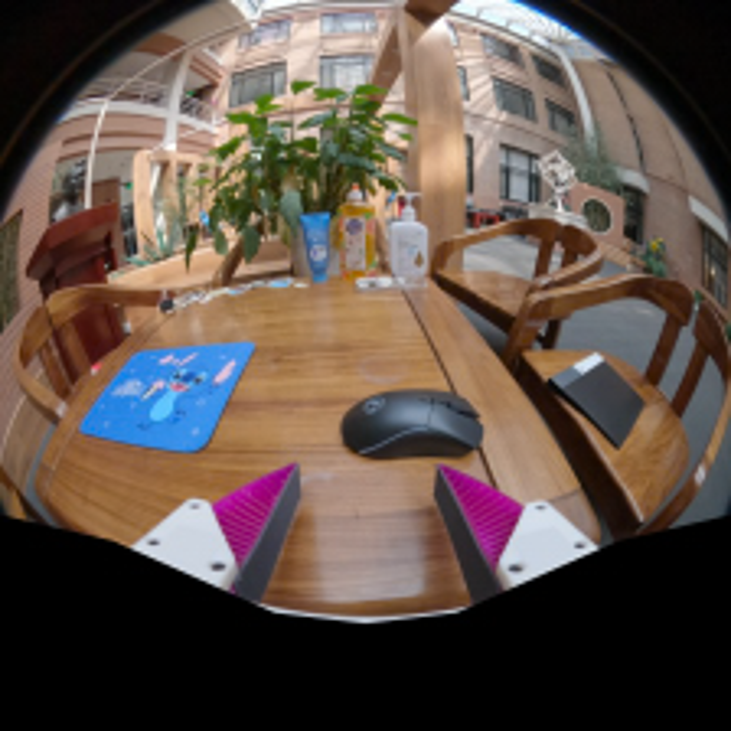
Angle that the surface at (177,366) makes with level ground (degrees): 0
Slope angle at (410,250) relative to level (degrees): 90
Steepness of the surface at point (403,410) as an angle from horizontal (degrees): 14
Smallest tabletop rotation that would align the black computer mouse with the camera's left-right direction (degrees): 2
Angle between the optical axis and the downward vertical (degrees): 56
